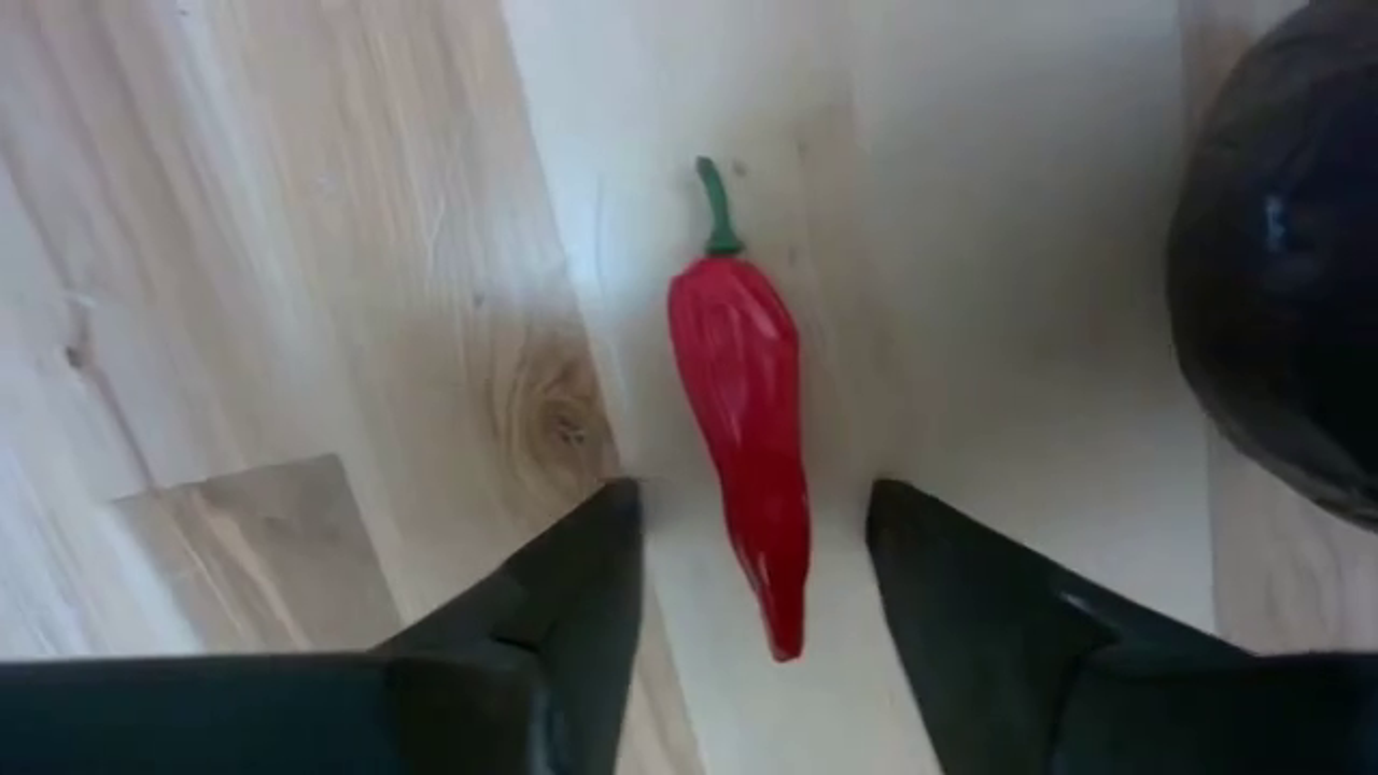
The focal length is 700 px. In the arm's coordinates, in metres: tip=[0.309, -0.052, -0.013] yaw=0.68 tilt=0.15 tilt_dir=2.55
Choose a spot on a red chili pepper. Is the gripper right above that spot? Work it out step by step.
Red chili pepper: at (741, 440)
Going straight down, the gripper lands at: (760, 516)
Error right in the image ≈ -0.004 m
Error up in the image ≈ 0.016 m
Image right, in the arm's axes = (cos(yaw), sin(yaw)) = (cos(0.68), sin(0.68)) = (0.778, 0.629)
Image up, in the arm's axes = (-sin(yaw), cos(yaw)) = (-0.629, 0.778)
Move = error right × image right + error up × image up = -0.004 × (0.778, 0.629) + 0.016 × (-0.629, 0.778) = (-0.013, 0.010) m
Target = tip + move = (0.309, -0.052) + (-0.013, 0.010) = (0.296, -0.042) m
Distance to move = √((-0.013)² + 0.010²) = 0.016 m
Lined up (within 0.02 m)? 0.016 < 0.02, so yes
